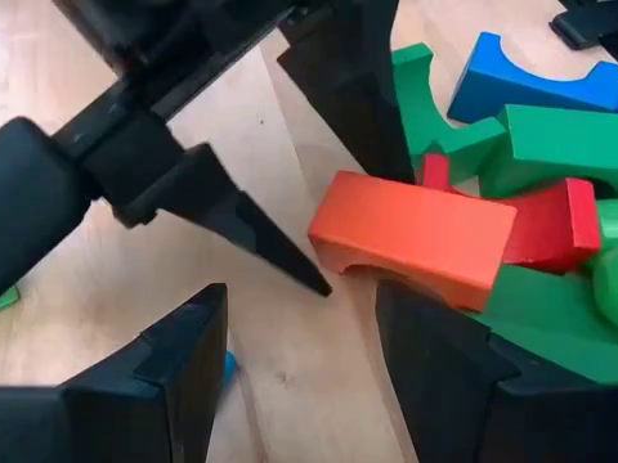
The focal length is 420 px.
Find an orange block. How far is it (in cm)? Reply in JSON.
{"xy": [429, 233], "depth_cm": 12.7}
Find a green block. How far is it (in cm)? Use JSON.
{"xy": [469, 142], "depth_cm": 16.0}
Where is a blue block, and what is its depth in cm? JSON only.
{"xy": [495, 84], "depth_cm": 18.0}
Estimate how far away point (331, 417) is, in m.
0.141
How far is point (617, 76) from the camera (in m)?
0.175
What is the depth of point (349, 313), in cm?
15.8
